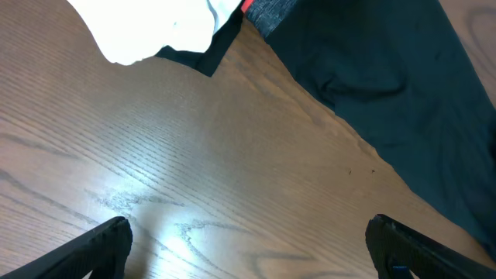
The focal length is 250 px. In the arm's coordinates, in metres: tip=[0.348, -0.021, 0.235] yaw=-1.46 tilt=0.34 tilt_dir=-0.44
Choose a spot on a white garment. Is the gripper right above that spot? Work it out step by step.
White garment: pixel (135, 26)
Where the gripper would land: (215, 134)
Error right in the image ≈ -0.081 m
Error up in the image ≈ 0.118 m
Image right, in the arm's axes = (cos(yaw), sin(yaw)) = (cos(-1.46), sin(-1.46)) = (0.111, -0.994)
Image up, in the arm's axes = (-sin(yaw), cos(yaw)) = (0.994, 0.111)
Move = error right · image right + error up · image up = -0.081 · (0.111, -0.994) + 0.118 · (0.994, 0.111) = (0.108, 0.094) m
Goal = tip + move = (0.348, -0.021) + (0.108, 0.094) = (0.456, 0.073) m
Length of the move = √(0.108² + 0.094²) = 0.143 m
Lined up (within 0.02 m)? 0.143 ≥ 0.02, so no
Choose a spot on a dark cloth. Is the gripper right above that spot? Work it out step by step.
Dark cloth: pixel (373, 54)
Where the gripper would land: (215, 134)
Error right in the image ≈ 0.212 m
Error up in the image ≈ 0.109 m
Image right, in the arm's axes = (cos(yaw), sin(yaw)) = (cos(-1.46), sin(-1.46)) = (0.111, -0.994)
Image up, in the arm's axes = (-sin(yaw), cos(yaw)) = (0.994, 0.111)
Move = error right · image right + error up · image up = 0.212 · (0.111, -0.994) + 0.109 · (0.994, 0.111) = (0.132, -0.199) m
Goal = tip + move = (0.348, -0.021) + (0.132, -0.199) = (0.480, -0.220) m
Length of the move = √(0.132² + (-0.199)²) = 0.239 m
Lined up (within 0.02 m)? 0.239 ≥ 0.02, so no
